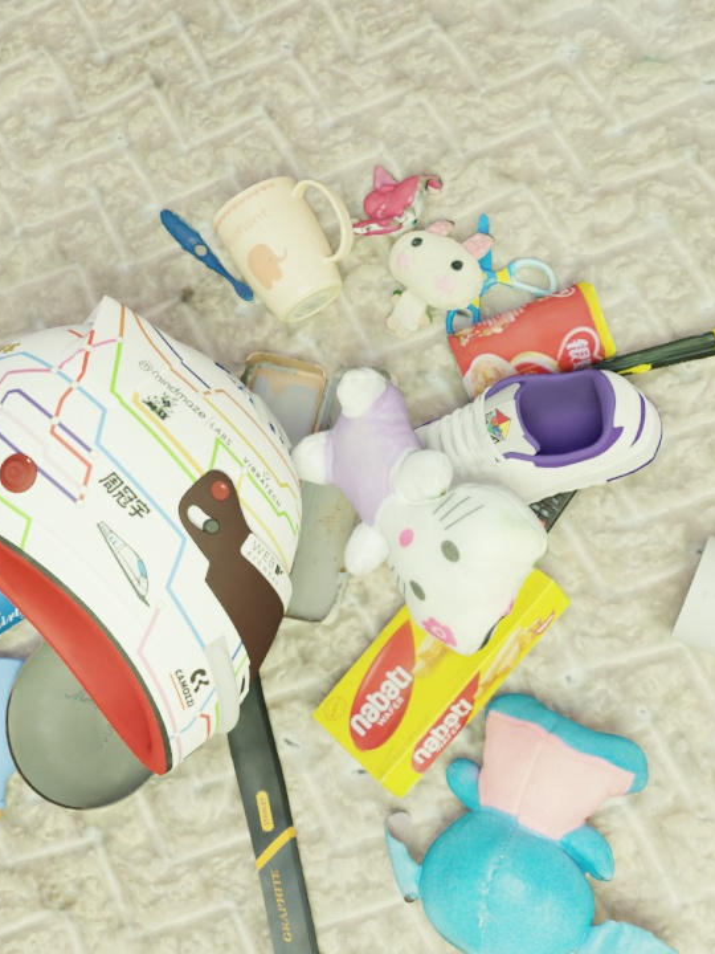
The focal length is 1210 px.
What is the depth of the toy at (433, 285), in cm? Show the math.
Opposite edges: (407, 230), (407, 337)
Real size parallel to the image plane ~ 9.0 cm
Size in pixels = 337 - 230 = 107 px
Distance from the camera = focal length * real size / size in pixels = 1210 * 9.0 / 107 = 101.8 cm
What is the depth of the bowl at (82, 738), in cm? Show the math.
Opposite edges: (26, 657), (133, 792)
Real size parallel to the image plane ~ 14.1 cm
Size in pixels = sqrt((133 - 26)**2 + (792 - 657)**2) = 172 px
Distance from the camera = focal length * real size / size in pixels = 1210 * 14.1 / 172 = 99.2 cm
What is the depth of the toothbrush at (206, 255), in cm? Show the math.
Opposite edges: (161, 210), (252, 300)
Real size parallel to the image plane ~ 11.6 cm
Size in pixels = sqrt((252 - 161)**2 + (300 - 210)**2) = 128 px
Distance from the camera = focal length * real size / size in pixels = 1210 * 11.6 / 128 = 109.7 cm
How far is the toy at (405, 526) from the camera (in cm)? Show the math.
Opposite edges: (307, 436), (507, 614)
Real size parallel to the image plane ~ 19.7 cm
Size in pixels = sqrt((507 - 307)**2 + (614 - 436)**2) = 268 px
Distance from the camera = focal length * real size / size in pixels = 1210 * 19.7 / 268 = 88.9 cm
